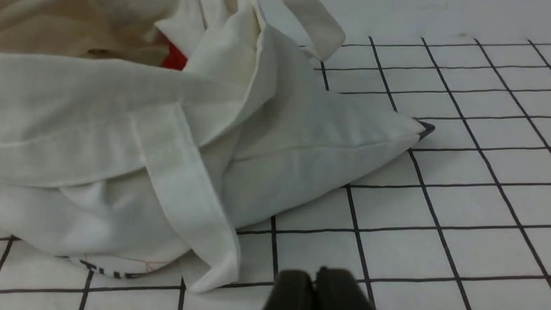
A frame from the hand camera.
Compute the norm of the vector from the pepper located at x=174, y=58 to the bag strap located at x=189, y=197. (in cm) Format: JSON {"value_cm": 12.5}
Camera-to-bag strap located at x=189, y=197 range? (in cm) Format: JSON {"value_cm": 29.2}
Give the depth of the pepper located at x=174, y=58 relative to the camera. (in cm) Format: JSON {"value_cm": 38.7}
